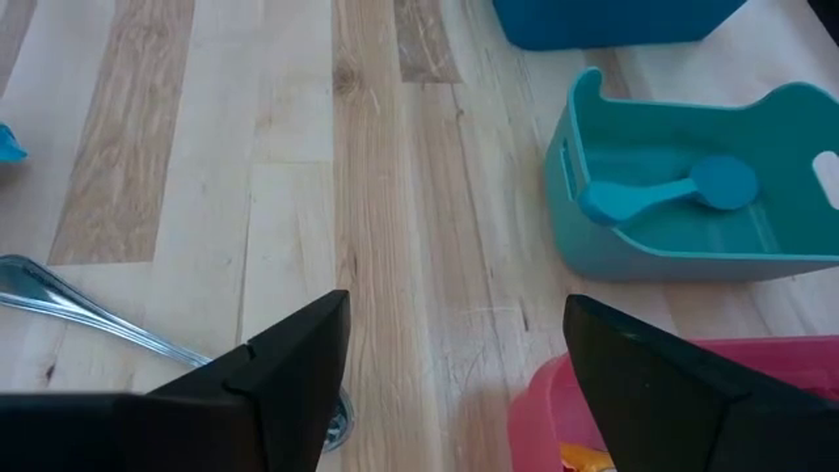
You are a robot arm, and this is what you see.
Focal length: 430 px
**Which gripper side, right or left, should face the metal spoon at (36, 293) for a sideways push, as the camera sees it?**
Left

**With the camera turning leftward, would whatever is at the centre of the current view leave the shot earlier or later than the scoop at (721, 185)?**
Later

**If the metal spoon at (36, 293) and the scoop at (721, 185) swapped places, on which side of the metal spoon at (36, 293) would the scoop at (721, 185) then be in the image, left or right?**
Left

